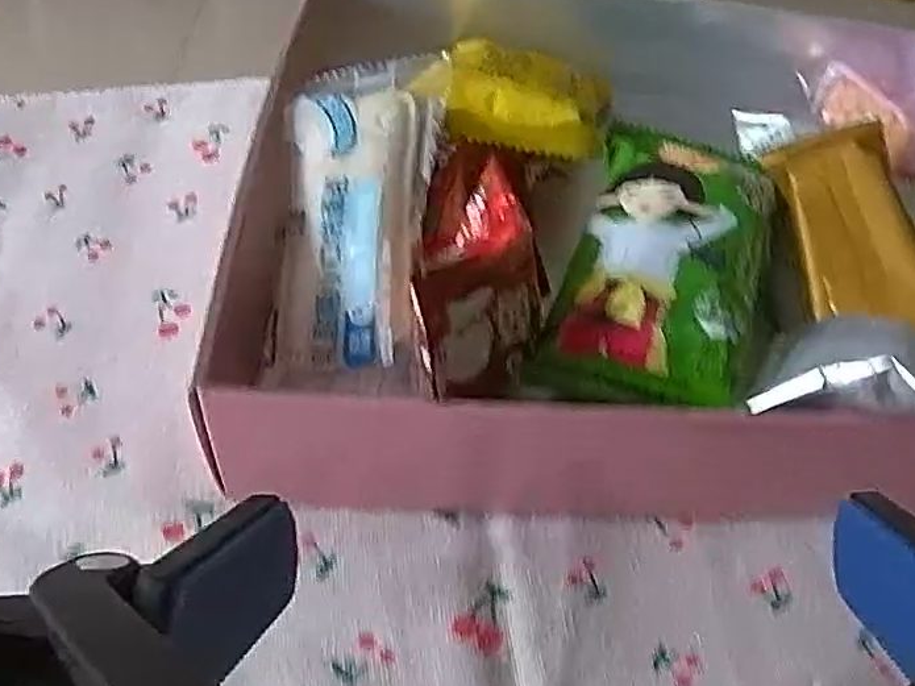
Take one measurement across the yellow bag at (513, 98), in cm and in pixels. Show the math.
Actual size: about 5.9 cm
Edge pixels: (416, 74), (603, 122)
Apparent size = sqrt((603 - 416)^2 + (122 - 74)^2) = 193 px
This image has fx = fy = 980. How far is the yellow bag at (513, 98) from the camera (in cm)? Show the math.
Depth = focal length * actual size / apparent size = 980 * 5.9 / 193 = 30.0 cm
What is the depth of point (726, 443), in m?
0.223
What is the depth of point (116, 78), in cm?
90.4
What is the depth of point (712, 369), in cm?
23.4
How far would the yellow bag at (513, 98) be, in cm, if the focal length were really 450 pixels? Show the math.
Depth = focal length * actual size / apparent size = 450 * 5.9 / 193 = 13.8 cm
